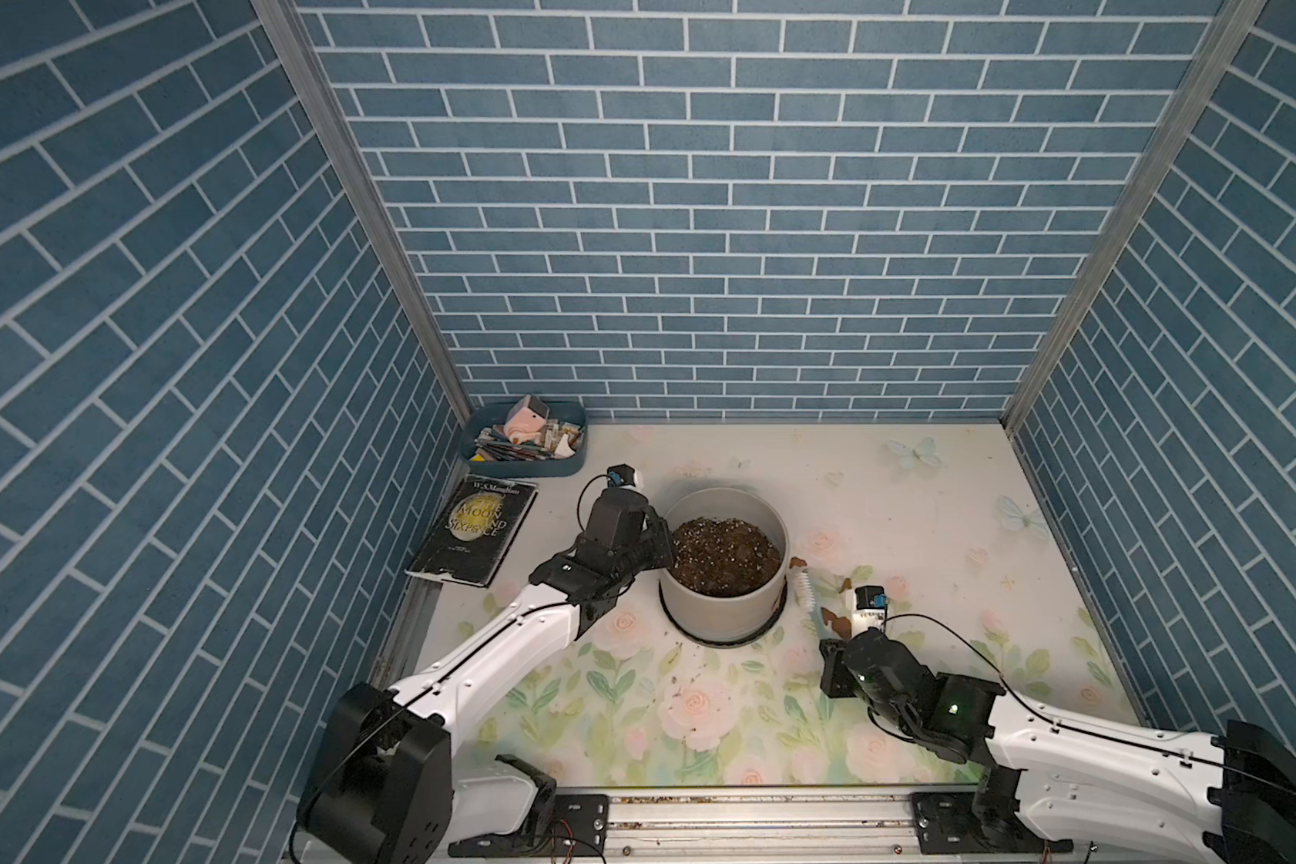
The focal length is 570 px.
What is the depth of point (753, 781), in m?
0.790
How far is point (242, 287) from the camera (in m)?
0.671
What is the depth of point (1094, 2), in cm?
71.6
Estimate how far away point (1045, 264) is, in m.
0.991
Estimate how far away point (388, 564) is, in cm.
96.6
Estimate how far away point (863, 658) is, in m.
0.634
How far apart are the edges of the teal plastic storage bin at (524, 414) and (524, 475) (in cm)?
12.5
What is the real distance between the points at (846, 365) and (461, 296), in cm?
74.6
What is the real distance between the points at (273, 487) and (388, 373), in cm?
32.6
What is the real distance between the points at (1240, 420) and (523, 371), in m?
1.164
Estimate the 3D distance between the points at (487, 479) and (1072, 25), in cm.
114.8
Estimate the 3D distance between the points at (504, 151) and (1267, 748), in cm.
110.3
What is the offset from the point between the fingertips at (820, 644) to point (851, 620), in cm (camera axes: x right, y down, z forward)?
2.7, -5.7, -8.1
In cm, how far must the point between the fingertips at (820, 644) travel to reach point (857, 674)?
21.2
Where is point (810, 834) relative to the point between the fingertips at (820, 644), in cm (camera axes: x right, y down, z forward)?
-2.9, 22.2, -9.0
